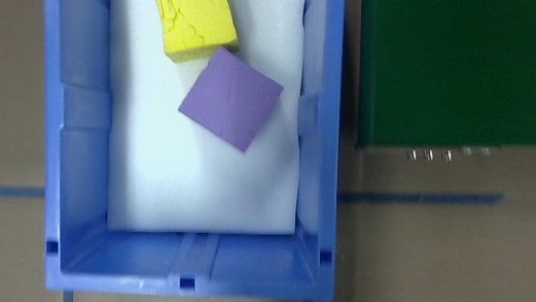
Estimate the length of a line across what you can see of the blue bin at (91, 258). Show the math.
Physical span ≈ 20.0 cm
Edge pixels: (46, 113), (338, 113)
Span in pixels = 338 - 46 = 292 px
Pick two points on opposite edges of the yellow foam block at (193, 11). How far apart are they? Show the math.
Physical span ≈ 5.3 cm
Edge pixels: (161, 17), (228, 6)
Span in pixels = √((228 - 161)² + (17 - 6)²) = 68 px
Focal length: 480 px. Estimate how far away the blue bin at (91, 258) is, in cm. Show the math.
Distance = focal length × physical span / span in pixels = 480 × 20.0 / 292 = 32.9 cm
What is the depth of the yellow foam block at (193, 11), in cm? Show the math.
Distance = focal length × physical span / span in pixels = 480 × 5.3 / 68 = 37.4 cm
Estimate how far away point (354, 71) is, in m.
0.438
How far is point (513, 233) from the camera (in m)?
0.453
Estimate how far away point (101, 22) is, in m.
0.402
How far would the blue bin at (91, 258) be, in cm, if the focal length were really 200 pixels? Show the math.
Distance = focal length × physical span / span in pixels = 200 × 20.0 / 292 = 13.7 cm
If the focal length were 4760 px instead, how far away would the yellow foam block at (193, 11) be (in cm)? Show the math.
Distance = focal length × physical span / span in pixels = 4760 × 5.3 / 68 = 371.0 cm
